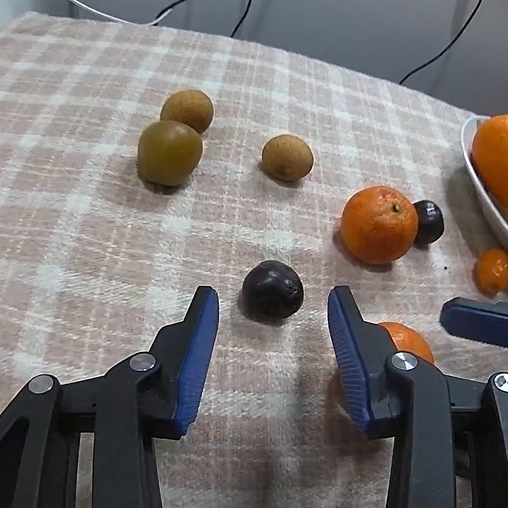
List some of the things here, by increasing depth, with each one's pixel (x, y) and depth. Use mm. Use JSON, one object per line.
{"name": "black round fruit", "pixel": [272, 290], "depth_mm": 132}
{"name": "green round fruit", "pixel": [168, 151], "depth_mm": 154}
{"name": "black round fruit", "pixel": [431, 219], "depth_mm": 181}

